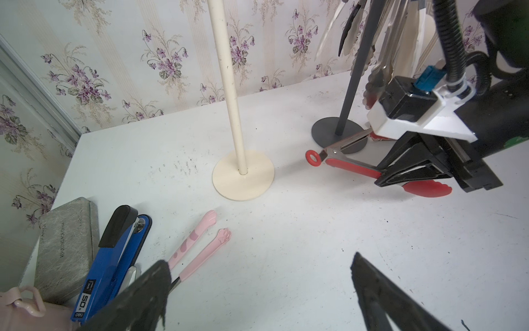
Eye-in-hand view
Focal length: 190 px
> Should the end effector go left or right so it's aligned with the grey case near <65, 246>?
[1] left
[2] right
[1] left
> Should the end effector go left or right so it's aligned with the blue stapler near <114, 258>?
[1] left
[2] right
[1] left
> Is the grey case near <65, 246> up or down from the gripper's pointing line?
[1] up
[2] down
[2] down
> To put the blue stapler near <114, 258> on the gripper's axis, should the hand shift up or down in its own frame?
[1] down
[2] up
[1] down
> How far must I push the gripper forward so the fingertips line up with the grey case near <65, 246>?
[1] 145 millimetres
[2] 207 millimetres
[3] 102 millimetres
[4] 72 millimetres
[1] 145 millimetres
